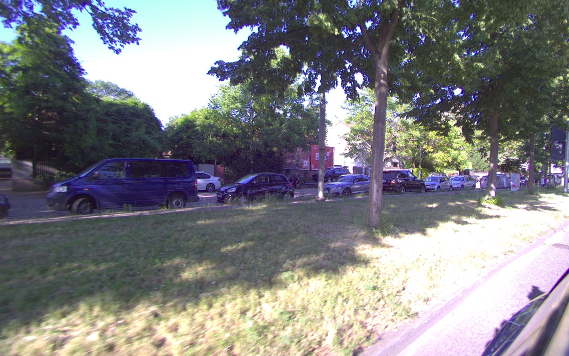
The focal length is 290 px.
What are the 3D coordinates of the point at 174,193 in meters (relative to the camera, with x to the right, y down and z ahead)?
(-4.07, 0.71, 11.28)

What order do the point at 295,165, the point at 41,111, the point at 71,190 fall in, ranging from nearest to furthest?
the point at 71,190 → the point at 41,111 → the point at 295,165

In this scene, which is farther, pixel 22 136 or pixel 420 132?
pixel 420 132

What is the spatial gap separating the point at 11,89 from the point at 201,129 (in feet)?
36.5

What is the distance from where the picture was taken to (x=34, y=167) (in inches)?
718

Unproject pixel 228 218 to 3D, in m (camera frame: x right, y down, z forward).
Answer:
(-1.28, 1.04, 7.17)

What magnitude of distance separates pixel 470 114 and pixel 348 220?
1194 cm

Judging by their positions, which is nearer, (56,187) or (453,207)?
(56,187)

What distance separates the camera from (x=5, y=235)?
5182 mm

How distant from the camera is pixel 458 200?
521 inches

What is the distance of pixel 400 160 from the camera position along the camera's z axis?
2103 inches

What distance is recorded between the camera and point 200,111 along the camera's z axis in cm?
2458

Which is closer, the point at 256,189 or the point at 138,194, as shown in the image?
the point at 138,194

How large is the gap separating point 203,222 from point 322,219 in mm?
2952

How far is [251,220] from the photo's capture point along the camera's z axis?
712 cm

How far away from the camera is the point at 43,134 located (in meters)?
16.5

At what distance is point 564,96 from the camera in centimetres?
1890

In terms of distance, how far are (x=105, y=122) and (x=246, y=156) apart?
12.3m

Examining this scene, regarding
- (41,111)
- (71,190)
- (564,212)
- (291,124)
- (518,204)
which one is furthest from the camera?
(291,124)

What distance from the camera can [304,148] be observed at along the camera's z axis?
25431 mm

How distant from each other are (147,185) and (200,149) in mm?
12952

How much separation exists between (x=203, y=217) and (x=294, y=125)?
1866 cm

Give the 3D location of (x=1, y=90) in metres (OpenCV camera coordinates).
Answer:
(-15.18, -4.38, 15.96)
